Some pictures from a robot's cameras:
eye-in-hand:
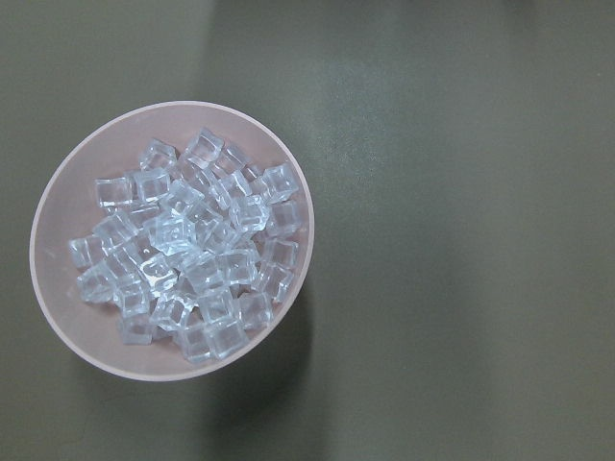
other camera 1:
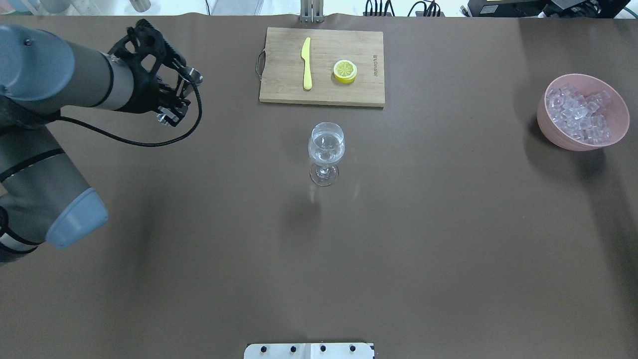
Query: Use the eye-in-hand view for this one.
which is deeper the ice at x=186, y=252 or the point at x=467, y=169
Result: The point at x=467, y=169
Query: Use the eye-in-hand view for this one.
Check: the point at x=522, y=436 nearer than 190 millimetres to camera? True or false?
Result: False
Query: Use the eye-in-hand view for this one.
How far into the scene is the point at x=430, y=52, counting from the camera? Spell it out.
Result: Four hundred forty-seven millimetres
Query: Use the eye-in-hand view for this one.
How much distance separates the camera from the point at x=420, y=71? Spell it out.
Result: Four hundred forty-one millimetres
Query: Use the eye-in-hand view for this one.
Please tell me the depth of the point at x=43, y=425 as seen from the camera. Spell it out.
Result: Three hundred seventy millimetres
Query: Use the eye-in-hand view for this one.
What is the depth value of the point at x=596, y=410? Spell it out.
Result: Three hundred fifty millimetres
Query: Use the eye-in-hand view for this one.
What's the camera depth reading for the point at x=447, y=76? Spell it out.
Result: Four hundred thirty-eight millimetres
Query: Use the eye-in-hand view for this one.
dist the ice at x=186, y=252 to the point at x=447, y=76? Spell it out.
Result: Three hundred two millimetres
